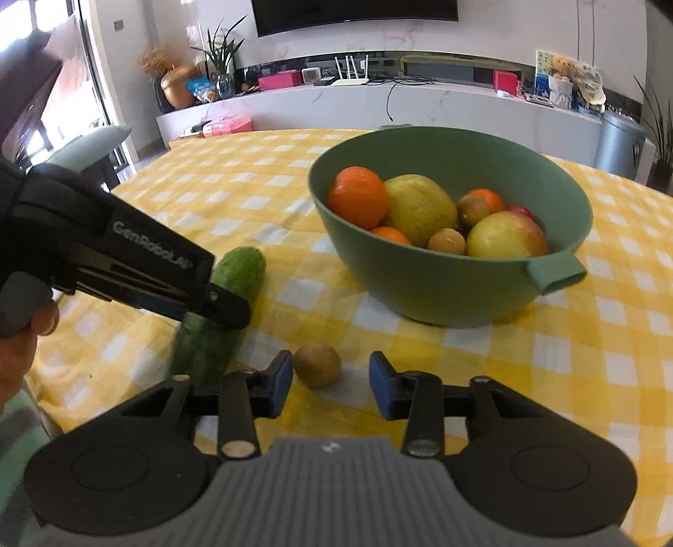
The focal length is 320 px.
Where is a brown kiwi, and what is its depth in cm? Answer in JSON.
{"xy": [318, 364], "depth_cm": 16.4}
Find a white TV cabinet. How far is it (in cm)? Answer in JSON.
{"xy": [379, 105], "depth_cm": 145.2}
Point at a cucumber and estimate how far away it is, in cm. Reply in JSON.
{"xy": [238, 269], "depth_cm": 20.9}
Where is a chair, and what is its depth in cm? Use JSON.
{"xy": [84, 152], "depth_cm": 60.9}
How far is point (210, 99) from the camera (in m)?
1.797
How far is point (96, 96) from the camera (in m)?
1.724
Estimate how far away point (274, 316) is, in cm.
22.0
